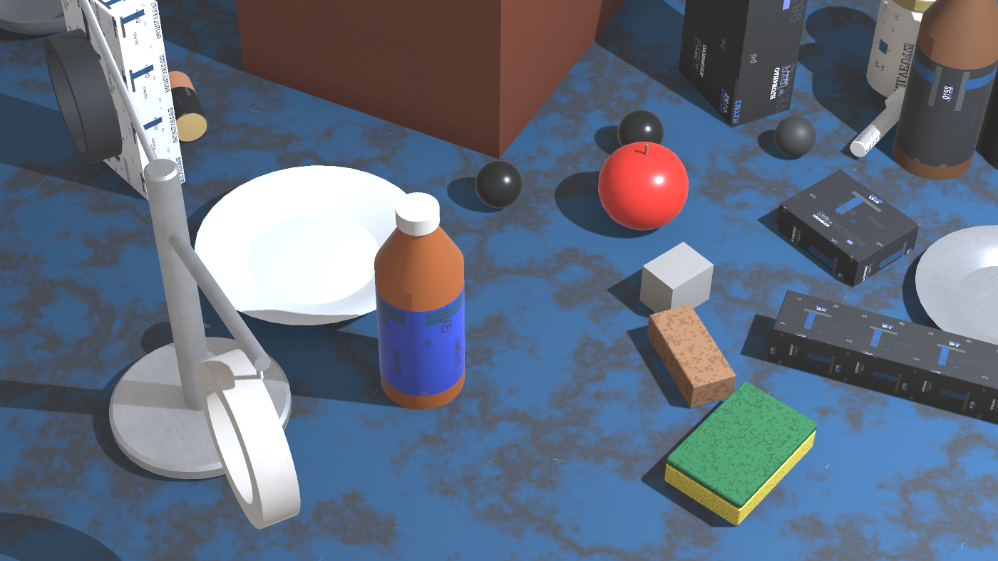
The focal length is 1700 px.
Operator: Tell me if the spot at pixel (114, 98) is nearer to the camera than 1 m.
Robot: Nope.
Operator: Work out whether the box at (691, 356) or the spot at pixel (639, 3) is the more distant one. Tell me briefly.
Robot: The farther one is the spot at pixel (639, 3).
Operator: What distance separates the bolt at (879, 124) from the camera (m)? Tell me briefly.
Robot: I'd say 1.47 m.
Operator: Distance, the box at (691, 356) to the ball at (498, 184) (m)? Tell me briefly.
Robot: ~0.23 m
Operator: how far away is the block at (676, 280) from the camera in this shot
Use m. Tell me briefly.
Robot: The camera is 1.30 m from the block at (676, 280).
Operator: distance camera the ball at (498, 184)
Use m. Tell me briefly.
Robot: Its depth is about 1.39 m.
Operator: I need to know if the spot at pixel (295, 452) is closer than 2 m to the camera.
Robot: Yep.
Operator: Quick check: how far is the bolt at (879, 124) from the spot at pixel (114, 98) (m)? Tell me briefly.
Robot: Just about 0.64 m.
